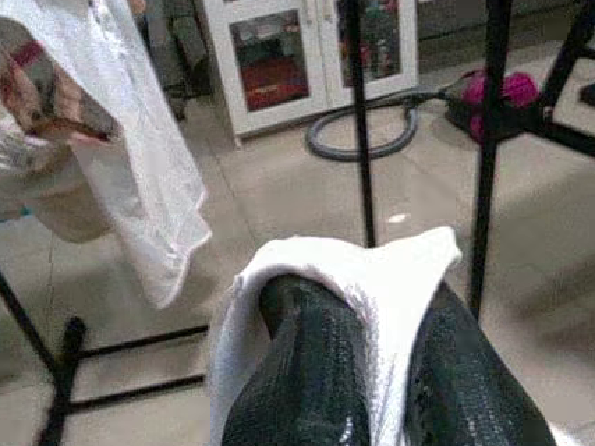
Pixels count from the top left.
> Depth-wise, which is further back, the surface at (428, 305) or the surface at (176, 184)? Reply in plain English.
The surface at (176, 184) is further.
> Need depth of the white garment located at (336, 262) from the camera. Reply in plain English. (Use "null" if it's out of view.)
About 88 mm.
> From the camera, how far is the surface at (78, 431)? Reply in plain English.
The depth is 1033 mm.
